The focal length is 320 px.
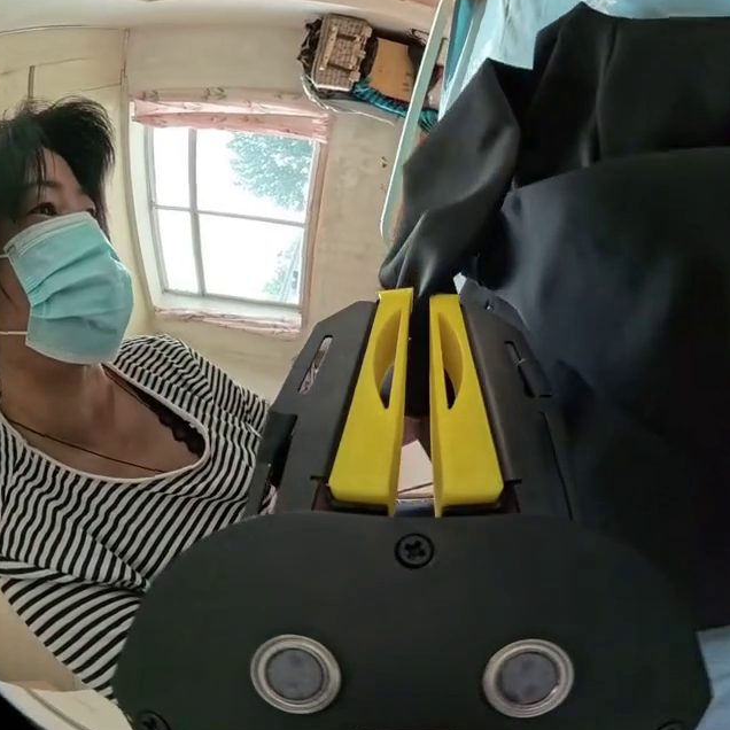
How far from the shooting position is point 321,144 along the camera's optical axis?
2.32m

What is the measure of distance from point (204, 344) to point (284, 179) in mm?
2318

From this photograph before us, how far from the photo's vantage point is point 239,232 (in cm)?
320.8

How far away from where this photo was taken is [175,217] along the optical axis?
309.5 cm

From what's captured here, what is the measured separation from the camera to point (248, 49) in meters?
1.69

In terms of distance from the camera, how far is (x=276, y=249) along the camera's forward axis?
3.34 meters

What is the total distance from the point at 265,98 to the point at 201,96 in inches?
24.63

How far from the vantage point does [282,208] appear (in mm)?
2977

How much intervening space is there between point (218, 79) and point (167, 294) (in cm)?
271.9

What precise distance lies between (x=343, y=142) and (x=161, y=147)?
2.01 meters

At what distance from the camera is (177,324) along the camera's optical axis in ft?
12.32

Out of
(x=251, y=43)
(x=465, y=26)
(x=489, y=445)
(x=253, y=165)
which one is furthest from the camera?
(x=253, y=165)

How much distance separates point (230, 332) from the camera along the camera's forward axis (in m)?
3.79

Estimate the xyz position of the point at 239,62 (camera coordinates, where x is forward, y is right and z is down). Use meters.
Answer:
(1.769, -1.169, -2.347)

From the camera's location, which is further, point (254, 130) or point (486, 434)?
point (254, 130)

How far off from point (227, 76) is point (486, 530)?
10.509 ft

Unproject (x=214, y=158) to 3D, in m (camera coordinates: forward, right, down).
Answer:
(2.595, -1.590, -1.928)

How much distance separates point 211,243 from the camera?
332.3 cm

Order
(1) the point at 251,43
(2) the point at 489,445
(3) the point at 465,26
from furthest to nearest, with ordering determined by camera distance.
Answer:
(1) the point at 251,43 > (3) the point at 465,26 > (2) the point at 489,445

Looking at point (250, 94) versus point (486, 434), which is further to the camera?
point (250, 94)

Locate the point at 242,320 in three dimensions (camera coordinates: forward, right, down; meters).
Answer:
(3.657, -1.448, -0.474)

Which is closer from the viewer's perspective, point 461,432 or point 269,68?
point 461,432

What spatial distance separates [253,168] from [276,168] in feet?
0.80
